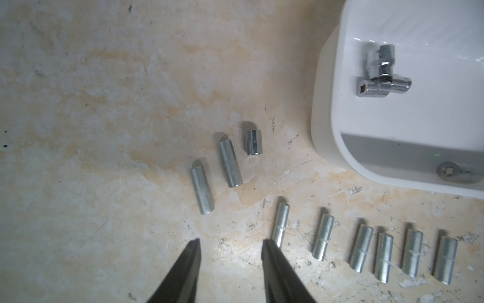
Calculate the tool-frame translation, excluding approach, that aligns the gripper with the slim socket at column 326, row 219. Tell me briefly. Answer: Shift 10.0 centimeters to the right and 5.8 centimeters down.
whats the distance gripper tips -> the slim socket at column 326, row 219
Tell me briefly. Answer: 13.6 centimeters from the fingertips.
